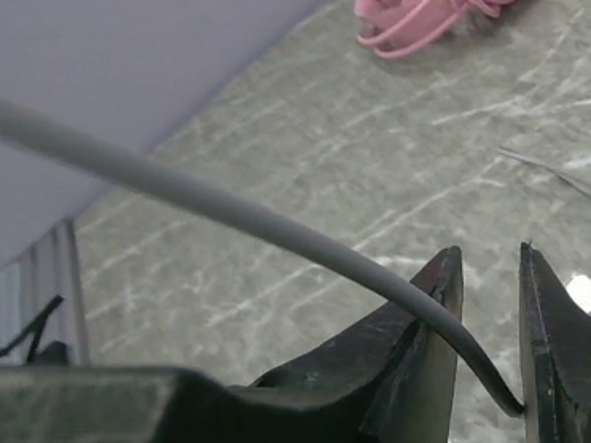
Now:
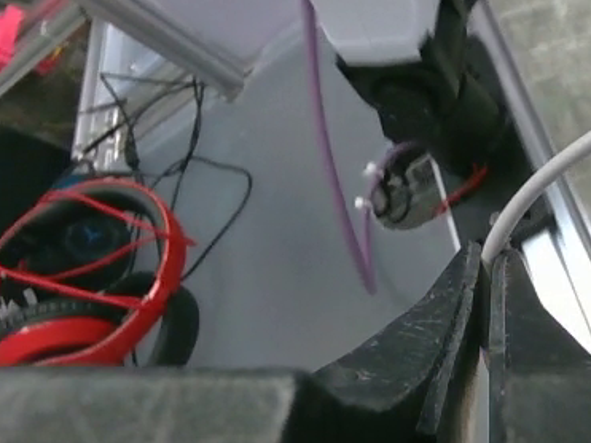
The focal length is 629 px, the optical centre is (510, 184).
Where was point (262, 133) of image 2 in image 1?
out of view
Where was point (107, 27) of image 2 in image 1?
out of view
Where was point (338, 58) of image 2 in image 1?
moved
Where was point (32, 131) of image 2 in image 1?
out of view
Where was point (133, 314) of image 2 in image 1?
out of view
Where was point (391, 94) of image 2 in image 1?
moved
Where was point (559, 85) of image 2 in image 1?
hidden
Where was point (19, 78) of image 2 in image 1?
out of view
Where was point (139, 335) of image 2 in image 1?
out of view
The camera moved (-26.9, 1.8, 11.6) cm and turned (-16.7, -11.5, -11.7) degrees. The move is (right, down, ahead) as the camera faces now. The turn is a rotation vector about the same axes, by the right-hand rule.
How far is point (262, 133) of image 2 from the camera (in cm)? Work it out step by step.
Same point in image 1: out of view, so can't triangulate
Estimated depth ~ 64.3 cm
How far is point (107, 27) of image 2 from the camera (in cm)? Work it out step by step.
Same point in image 1: out of view, so can't triangulate
Estimated depth ~ 96.3 cm
